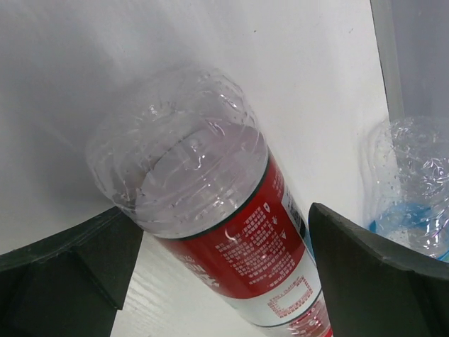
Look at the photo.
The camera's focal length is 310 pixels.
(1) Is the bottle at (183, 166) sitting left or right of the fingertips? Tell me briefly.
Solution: The bottle at (183, 166) is positioned to the gripper's left.
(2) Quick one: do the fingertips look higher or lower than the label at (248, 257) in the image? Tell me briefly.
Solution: In the image, the fingertips appear higher than the label at (248, 257).
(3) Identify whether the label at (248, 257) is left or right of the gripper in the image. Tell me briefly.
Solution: The lateral correction needed for the label at (248, 257) is to the right.
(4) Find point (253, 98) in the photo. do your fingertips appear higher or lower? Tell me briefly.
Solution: In the photo, the fingertips appear lower than point (253, 98).
